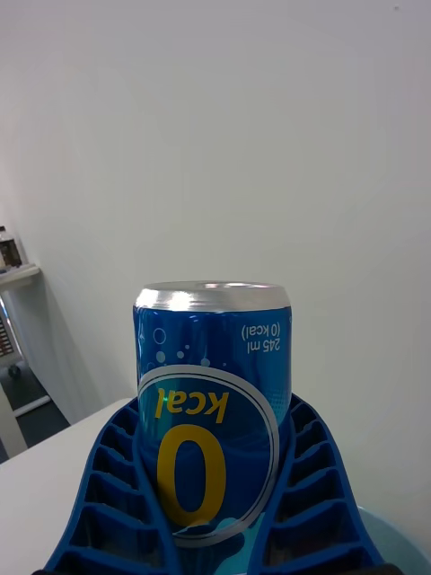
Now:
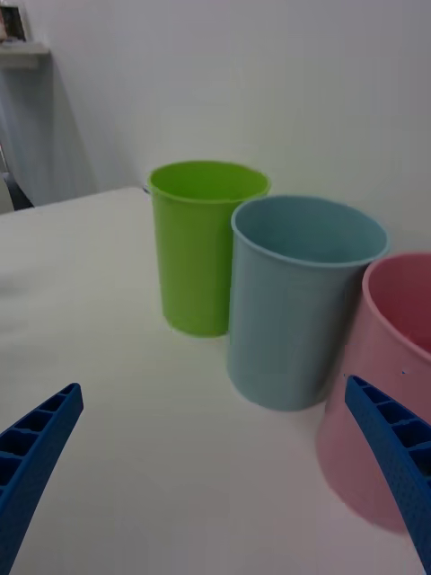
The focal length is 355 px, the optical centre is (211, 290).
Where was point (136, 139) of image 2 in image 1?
[122, 349]
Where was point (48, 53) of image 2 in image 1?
[39, 272]
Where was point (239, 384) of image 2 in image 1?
out of view
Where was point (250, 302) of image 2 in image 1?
out of view
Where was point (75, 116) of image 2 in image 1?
[67, 322]
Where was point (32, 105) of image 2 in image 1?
[34, 309]
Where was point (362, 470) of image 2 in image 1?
out of view
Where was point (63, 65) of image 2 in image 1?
[51, 280]
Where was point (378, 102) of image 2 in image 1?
[365, 342]
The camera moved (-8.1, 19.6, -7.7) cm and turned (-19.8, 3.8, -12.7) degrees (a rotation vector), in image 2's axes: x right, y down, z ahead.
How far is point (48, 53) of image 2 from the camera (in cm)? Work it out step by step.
In image 1: (39, 272)
Lens distortion: too large to triangulate
Depth: about 132.0 cm
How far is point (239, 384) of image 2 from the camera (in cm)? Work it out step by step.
In image 1: out of view, so can't triangulate
Depth: about 46.4 cm
